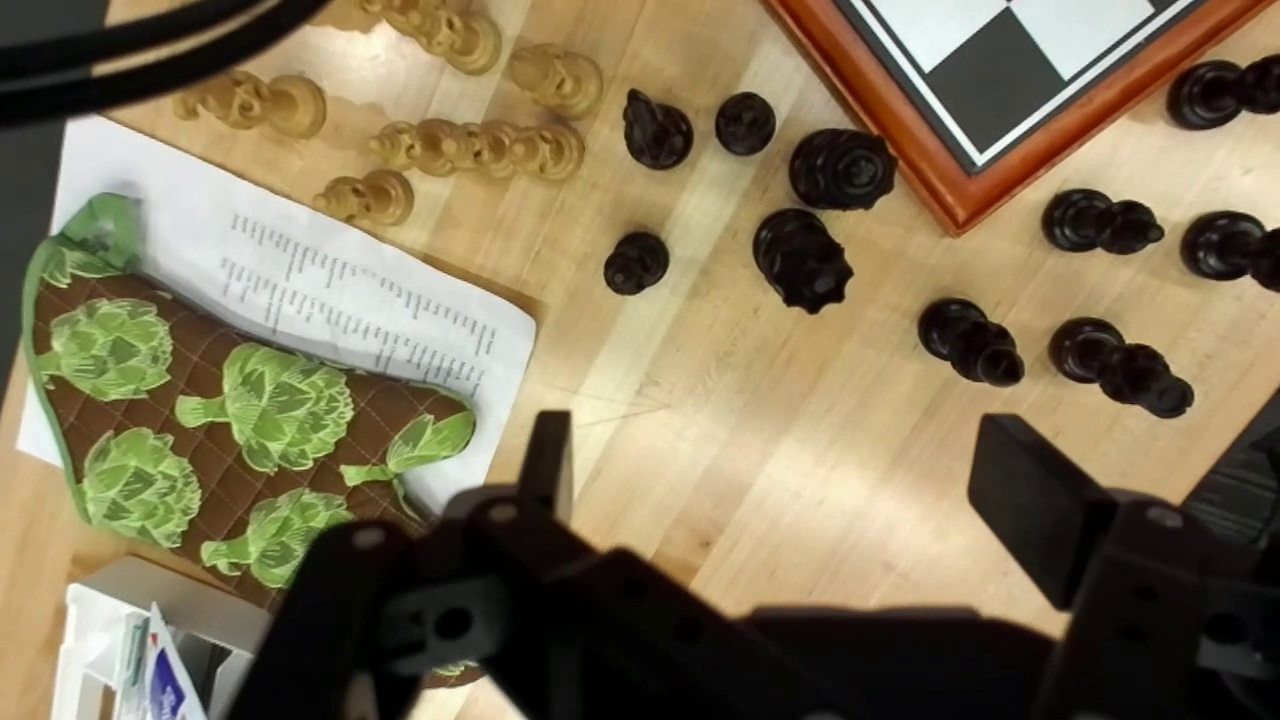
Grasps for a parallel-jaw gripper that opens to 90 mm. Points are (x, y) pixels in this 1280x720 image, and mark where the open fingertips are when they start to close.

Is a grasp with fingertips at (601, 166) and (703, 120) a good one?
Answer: Yes

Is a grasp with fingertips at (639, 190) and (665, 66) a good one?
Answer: Yes

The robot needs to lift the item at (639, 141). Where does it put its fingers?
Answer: [[607, 128], [694, 129]]

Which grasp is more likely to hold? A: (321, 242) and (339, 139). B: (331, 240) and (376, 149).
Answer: B

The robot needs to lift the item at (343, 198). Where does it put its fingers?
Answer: [[352, 160], [365, 238]]

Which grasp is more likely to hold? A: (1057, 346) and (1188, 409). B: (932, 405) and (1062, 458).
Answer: A

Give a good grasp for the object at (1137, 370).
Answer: [[1059, 349], [1197, 387]]

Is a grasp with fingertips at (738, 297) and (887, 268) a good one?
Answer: Yes

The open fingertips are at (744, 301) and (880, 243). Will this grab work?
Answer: Yes

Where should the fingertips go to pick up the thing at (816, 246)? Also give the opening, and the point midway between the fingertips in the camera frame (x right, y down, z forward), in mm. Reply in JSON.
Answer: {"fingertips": [[782, 176], [833, 359]], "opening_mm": 70, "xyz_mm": [62, -33, 269]}

